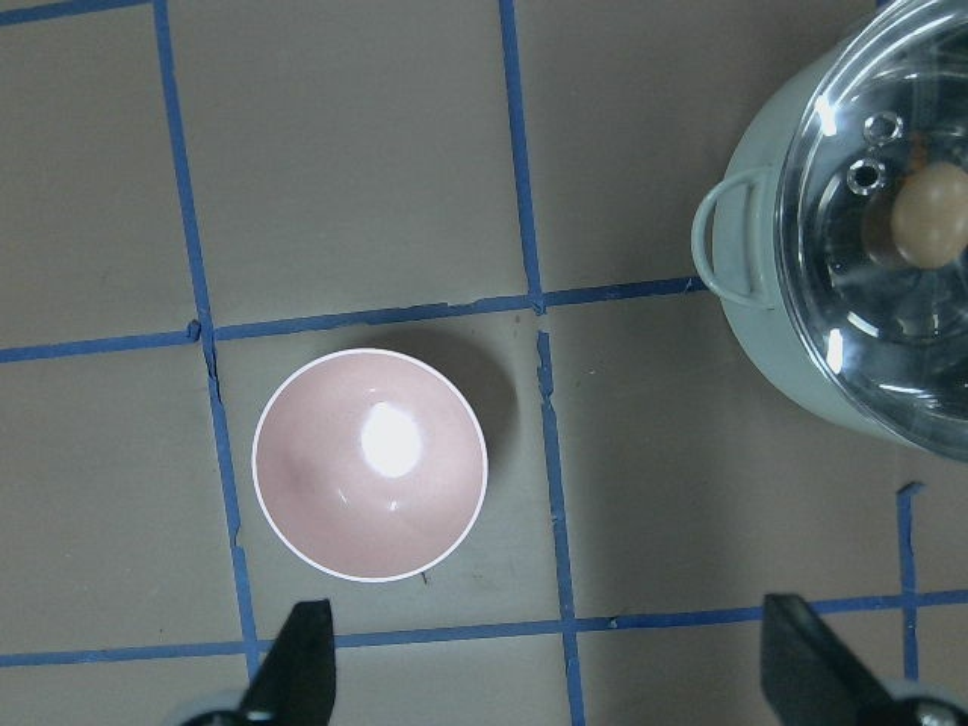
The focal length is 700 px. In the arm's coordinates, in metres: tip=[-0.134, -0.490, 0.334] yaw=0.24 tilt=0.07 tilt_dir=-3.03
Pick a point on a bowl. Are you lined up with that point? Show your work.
Bowl: pixel (371, 452)
Going straight down, the gripper lands at: (541, 401)
Offset right in the picture: about -0.120 m
Offset up in the picture: about -0.037 m
Picture right, in the arm's axes = (cos(yaw), sin(yaw)) = (cos(0.24), sin(0.24)) = (0.971, 0.238)
Picture up, in the arm's axes = (-sin(yaw), cos(yaw)) = (-0.238, 0.971)
Move = offset right * picture right + offset up * picture up = -0.120 * (0.971, 0.238) + (-0.037) * (-0.238, 0.971) = (-0.108, -0.064) m
Goal = tip + move = (-0.134, -0.490) + (-0.108, -0.064) = (-0.242, -0.554) m
Length of the move = sqrt((-0.108)^2 + (-0.064)^2) = 0.126 m
Lined up (within 0.02 m)? 0.126 >= 0.02, so no
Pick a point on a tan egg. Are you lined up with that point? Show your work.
Tan egg: pixel (929, 215)
Going straight down, the gripper lands at: (541, 401)
Offset right in the picture: about 0.216 m
Offset up in the picture: about 0.117 m
Picture right, in the arm's axes = (cos(yaw), sin(yaw)) = (cos(0.24), sin(0.24)) = (0.971, 0.238)
Picture up, in the arm's axes = (-sin(yaw), cos(yaw)) = (-0.238, 0.971)
Move = offset right * picture right + offset up * picture up = 0.216 * (0.971, 0.238) + 0.117 * (-0.238, 0.971) = (0.182, 0.165) m
Goal = tip + move = (-0.134, -0.490) + (0.182, 0.165) = (0.048, -0.325) m
Length of the move = sqrt(0.182^2 + 0.165^2) = 0.246 m
Lined up (within 0.02 m)? 0.246 >= 0.02, so no
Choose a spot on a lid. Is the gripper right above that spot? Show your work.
Lid: pixel (871, 207)
Going straight down, the gripper lands at: (541, 401)
Offset right in the picture: about 0.196 m
Offset up in the picture: about 0.125 m
Picture right, in the arm's axes = (cos(yaw), sin(yaw)) = (cos(0.24), sin(0.24)) = (0.971, 0.238)
Picture up, in the arm's axes = (-sin(yaw), cos(yaw)) = (-0.238, 0.971)
Move = offset right * picture right + offset up * picture up = 0.196 * (0.971, 0.238) + 0.125 * (-0.238, 0.971) = (0.161, 0.168) m
Goal = tip + move = (-0.134, -0.490) + (0.161, 0.168) = (0.027, -0.322) m
Length of the move = sqrt(0.161^2 + 0.168^2) = 0.233 m
Lined up (within 0.02 m)? 0.233 >= 0.02, so no
